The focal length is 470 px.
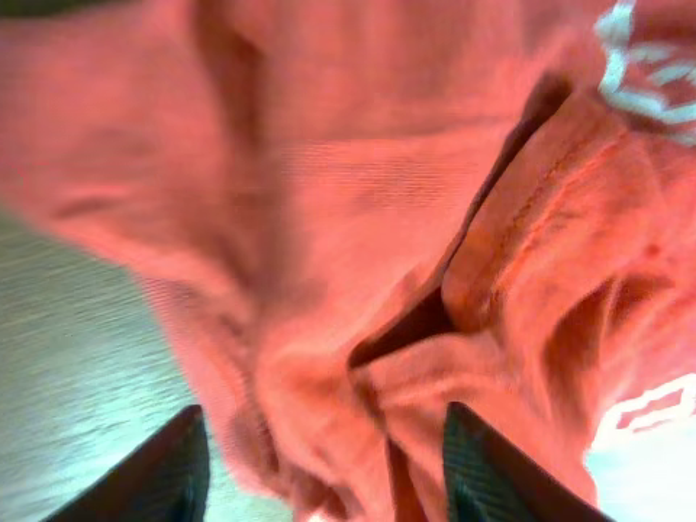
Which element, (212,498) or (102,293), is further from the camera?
(212,498)

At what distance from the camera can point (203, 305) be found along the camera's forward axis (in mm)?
161

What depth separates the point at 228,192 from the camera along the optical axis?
14.1 cm

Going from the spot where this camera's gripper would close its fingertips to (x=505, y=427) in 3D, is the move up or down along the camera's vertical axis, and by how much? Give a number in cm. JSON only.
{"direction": "down", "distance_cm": 1.9}

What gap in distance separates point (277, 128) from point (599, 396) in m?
0.14

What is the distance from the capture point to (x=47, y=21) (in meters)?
0.12

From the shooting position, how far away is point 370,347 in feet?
0.52

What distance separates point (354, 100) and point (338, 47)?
0.01 meters

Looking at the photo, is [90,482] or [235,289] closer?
[235,289]

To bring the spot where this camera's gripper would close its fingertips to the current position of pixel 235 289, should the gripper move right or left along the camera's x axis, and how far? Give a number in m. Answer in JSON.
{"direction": "left", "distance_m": 0.031}

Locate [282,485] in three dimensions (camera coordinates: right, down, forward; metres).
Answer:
(-0.026, 0.089, 0.185)

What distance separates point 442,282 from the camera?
0.15m

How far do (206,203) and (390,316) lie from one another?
0.224 feet

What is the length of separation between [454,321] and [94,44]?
0.438 feet

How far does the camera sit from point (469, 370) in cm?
14.9

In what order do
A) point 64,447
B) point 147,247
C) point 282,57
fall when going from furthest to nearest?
point 64,447, point 147,247, point 282,57

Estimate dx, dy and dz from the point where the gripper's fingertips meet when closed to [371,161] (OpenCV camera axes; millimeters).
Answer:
(11, -61, 33)

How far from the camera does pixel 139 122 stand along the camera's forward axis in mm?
131

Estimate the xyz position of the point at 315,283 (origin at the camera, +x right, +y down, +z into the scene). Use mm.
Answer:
(-9, 6, 133)

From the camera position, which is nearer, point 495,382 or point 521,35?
point 521,35

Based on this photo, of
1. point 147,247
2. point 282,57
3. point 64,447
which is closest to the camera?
point 282,57

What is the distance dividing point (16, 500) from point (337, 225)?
7.45 inches

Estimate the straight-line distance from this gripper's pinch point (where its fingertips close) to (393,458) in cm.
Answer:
7.9

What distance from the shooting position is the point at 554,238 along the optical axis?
0.14m

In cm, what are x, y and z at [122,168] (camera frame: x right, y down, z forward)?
(-6.6, -2.7, 13.5)

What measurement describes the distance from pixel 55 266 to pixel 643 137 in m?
0.19

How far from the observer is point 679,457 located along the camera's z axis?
217mm
